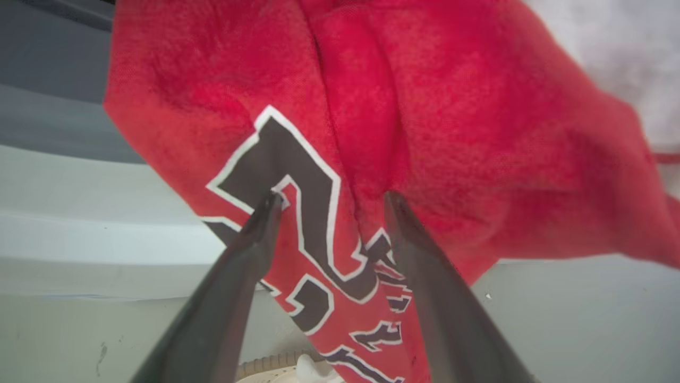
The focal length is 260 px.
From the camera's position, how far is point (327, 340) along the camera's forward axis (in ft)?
0.464

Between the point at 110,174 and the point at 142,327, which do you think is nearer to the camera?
the point at 110,174

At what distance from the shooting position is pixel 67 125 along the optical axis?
8.8 cm

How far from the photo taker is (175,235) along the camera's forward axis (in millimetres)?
161

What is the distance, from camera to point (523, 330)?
34.5 cm

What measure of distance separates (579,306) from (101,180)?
0.539 m

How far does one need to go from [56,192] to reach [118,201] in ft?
0.086

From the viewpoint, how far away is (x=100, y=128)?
0.303 feet

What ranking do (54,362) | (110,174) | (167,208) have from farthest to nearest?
(54,362), (167,208), (110,174)

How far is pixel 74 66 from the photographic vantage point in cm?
8.4

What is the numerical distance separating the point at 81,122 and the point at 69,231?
0.306 ft

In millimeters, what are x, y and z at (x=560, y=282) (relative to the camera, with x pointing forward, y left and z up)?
(372, -326, -144)

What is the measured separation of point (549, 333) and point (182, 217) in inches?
18.07

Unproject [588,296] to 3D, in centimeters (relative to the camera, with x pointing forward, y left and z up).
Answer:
(36.1, -36.0, -16.2)

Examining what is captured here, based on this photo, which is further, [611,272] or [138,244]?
[611,272]

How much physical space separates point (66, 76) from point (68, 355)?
483mm

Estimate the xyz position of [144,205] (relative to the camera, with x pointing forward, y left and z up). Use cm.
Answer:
(13.9, 10.4, -1.2)

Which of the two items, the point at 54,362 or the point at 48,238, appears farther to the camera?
the point at 54,362

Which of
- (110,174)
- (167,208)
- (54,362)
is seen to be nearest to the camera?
(110,174)

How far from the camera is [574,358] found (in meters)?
0.324

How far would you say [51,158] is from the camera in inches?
4.07

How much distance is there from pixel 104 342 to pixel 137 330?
0.051 metres

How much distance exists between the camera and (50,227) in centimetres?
13.6
